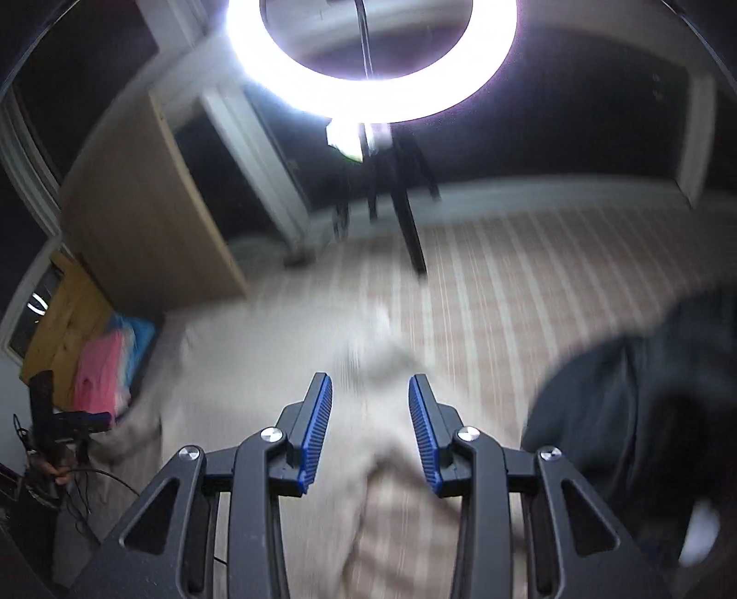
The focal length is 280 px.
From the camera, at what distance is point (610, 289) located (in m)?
0.310

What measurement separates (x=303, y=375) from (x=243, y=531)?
34.7 centimetres

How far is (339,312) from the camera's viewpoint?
1.398 feet

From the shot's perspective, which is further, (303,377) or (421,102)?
(303,377)

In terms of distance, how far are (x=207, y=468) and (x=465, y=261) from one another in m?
0.423

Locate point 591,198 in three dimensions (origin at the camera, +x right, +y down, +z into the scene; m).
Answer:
(0.459, -0.224, 0.416)

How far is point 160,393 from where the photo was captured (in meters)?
0.446

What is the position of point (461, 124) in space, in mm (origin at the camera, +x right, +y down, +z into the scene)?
(151, -298, 374)

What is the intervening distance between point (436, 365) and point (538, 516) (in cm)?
29.2

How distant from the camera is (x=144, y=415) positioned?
425 millimetres

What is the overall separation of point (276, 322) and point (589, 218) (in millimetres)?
601

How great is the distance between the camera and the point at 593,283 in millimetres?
326

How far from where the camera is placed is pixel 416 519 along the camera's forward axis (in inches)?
9.48

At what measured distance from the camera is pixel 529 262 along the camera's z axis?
38.1 centimetres

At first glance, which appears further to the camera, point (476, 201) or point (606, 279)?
point (476, 201)

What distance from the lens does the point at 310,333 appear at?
0.419 metres

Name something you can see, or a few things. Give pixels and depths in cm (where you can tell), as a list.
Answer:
- ring light [369, 46]
- tripod [408, 226]
- plaid bedspread [507, 286]: 37.0 cm
- sweater [277, 396]: 37.1 cm

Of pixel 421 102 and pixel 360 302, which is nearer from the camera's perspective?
pixel 421 102
